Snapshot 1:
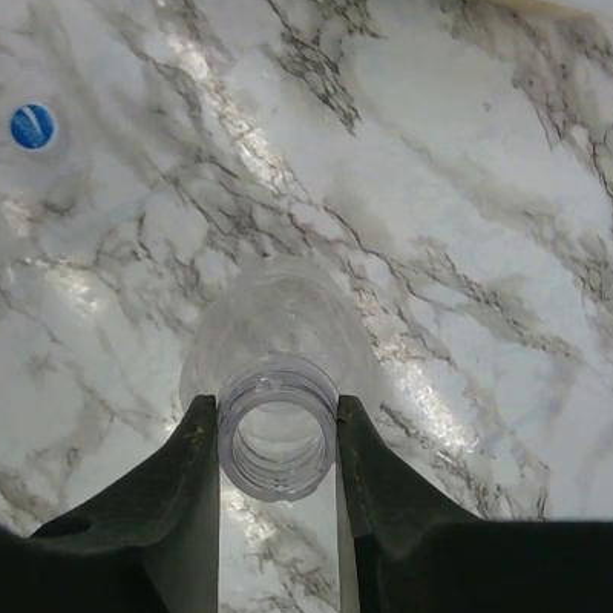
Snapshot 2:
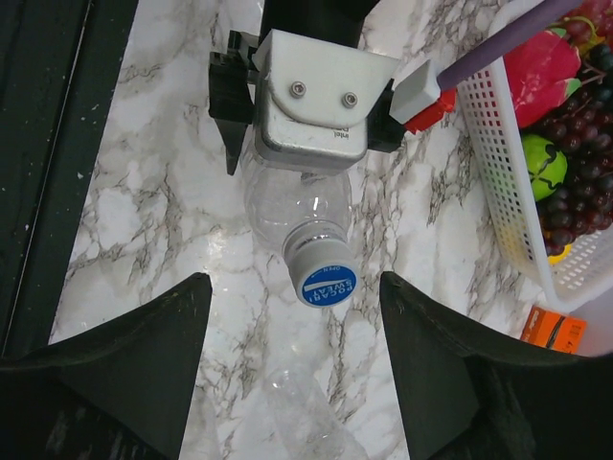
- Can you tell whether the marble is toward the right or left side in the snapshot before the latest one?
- Right.
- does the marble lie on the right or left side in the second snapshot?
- Left.
